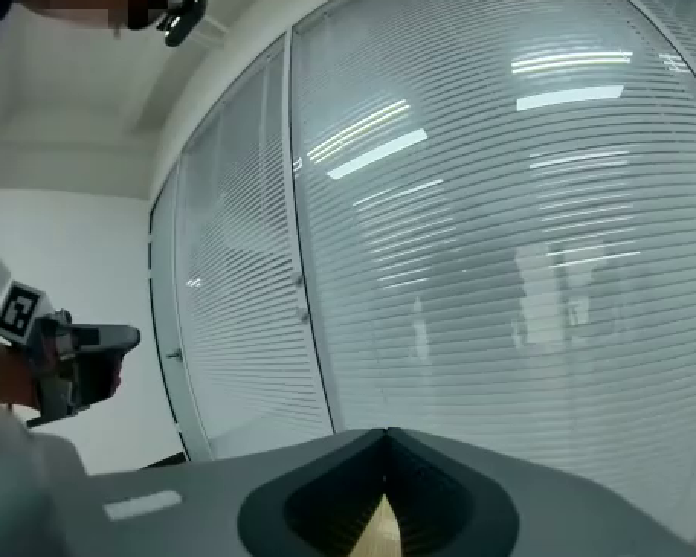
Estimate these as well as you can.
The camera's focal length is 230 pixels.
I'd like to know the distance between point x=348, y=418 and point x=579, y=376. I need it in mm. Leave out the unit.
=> 524
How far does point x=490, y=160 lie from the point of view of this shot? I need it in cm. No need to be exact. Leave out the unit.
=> 38
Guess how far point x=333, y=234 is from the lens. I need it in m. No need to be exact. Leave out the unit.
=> 0.58
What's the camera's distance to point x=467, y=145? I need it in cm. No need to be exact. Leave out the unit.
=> 40
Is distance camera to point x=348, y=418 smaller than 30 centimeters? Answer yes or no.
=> no
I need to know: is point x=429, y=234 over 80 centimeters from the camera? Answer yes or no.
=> no
